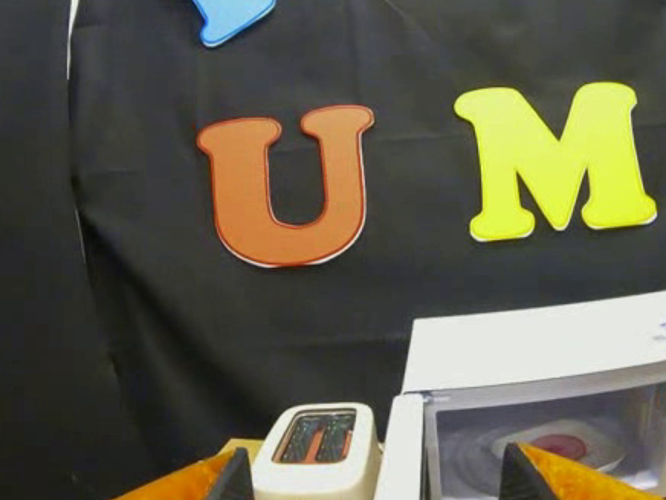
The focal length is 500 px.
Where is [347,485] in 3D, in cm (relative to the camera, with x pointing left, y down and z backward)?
(-0.8, 24.2, -39.7)

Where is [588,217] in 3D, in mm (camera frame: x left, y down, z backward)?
(-422, -60, -729)

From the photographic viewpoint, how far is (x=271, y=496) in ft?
1.30

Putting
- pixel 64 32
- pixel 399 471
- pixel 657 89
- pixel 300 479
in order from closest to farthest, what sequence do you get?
pixel 399 471
pixel 300 479
pixel 657 89
pixel 64 32

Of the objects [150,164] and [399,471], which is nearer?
[399,471]

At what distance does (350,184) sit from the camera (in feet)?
2.55

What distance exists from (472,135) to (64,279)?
29.25 inches

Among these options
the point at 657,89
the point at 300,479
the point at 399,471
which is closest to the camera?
the point at 399,471

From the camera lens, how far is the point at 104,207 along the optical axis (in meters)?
0.82

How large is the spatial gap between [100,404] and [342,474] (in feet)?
1.86

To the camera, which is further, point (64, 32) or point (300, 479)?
point (64, 32)

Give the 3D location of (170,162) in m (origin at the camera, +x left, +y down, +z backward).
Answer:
(0.286, -0.170, -0.808)

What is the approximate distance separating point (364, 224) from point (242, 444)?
1.537 ft

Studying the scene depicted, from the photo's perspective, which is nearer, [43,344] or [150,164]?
[43,344]

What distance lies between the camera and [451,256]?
2.509 ft

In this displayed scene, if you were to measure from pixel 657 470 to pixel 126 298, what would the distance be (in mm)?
853

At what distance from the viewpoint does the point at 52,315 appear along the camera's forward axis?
0.72 metres

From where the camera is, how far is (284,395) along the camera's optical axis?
79.4 cm

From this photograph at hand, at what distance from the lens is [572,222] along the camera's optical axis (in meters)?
0.73

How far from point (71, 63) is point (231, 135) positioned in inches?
16.52

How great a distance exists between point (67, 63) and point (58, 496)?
3.010ft

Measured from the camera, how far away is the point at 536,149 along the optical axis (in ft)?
2.42

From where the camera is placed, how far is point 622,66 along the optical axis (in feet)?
2.30
